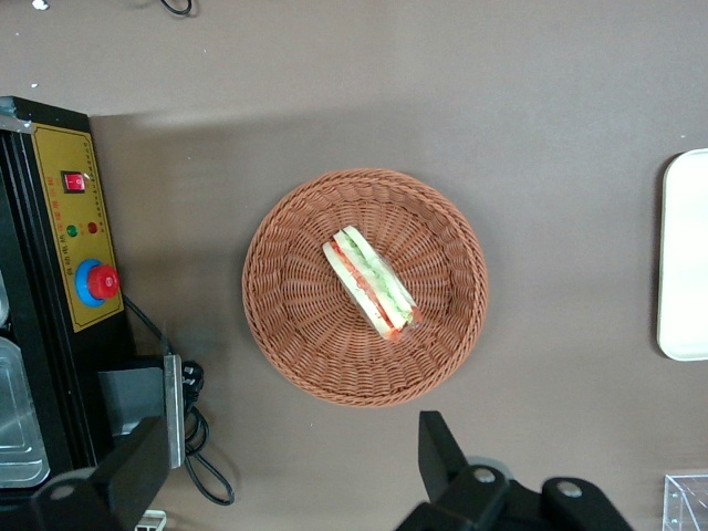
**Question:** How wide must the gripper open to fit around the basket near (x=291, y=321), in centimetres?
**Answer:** Around 29.2cm, I'd say.

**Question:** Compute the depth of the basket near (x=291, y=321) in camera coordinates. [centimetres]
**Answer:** I'd say 57.0cm.

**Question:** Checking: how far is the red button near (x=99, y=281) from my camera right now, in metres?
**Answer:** It's about 0.517m away.

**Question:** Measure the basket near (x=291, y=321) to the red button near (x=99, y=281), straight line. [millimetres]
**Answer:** Approximately 238mm.

